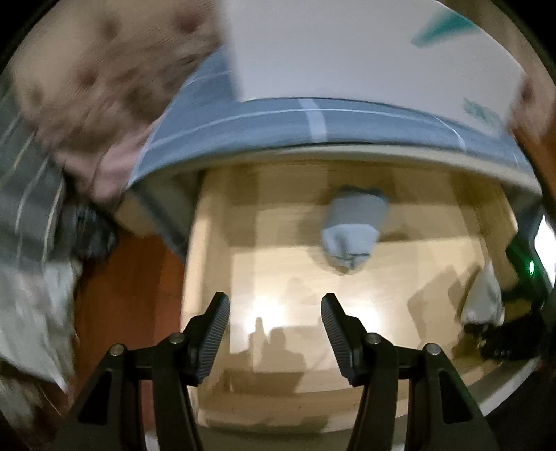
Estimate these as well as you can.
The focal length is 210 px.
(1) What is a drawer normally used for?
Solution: It is used for storing things and keeping them out of the way.
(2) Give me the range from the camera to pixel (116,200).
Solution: 0.44 m.
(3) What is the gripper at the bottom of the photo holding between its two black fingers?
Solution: Nothing, it is empty.
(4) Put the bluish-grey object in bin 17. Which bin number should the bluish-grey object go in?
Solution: Bin 17
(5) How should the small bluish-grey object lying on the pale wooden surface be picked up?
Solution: Close the fingers gently around its sides and lift it straight up before moving it away.
